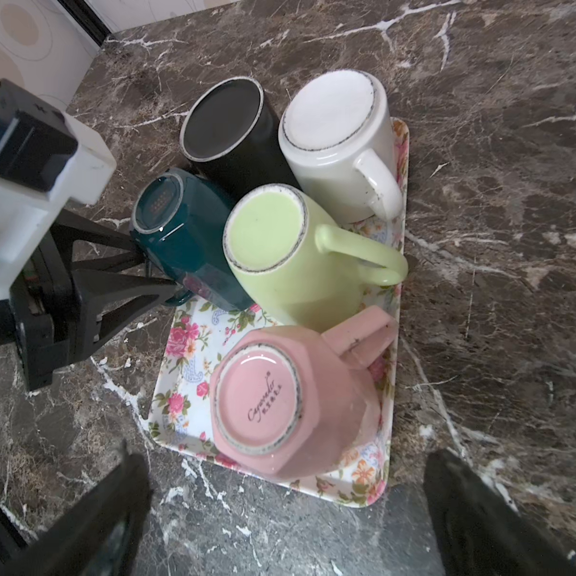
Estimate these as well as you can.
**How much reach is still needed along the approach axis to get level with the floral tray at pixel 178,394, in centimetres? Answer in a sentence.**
Projected onto the approach axis, the distance from the fingertips to the floral tray at pixel 178,394 comes to 16.8cm.

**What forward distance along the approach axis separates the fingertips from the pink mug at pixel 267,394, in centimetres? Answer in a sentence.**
Projected onto the approach axis, the distance from the fingertips to the pink mug at pixel 267,394 comes to 5.3cm.

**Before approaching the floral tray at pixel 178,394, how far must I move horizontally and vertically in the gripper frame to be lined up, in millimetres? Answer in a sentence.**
Aligning the claw with the floral tray at pixel 178,394 in the end effector's frame takes 106mm to the left and 135mm down.

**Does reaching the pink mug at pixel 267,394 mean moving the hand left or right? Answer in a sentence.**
The side of the gripper that the pink mug at pixel 267,394 is on is the left.

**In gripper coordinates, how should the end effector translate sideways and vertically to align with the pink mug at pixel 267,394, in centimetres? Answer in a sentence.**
The in-plane displacement from the gripper axis to the pink mug at pixel 267,394 amounts to 1.1cm to the left and 2.4cm down.

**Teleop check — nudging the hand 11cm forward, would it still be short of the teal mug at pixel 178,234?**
yes

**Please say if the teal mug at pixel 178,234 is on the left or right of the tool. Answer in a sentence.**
The teal mug at pixel 178,234 is positioned to the gripper's left.

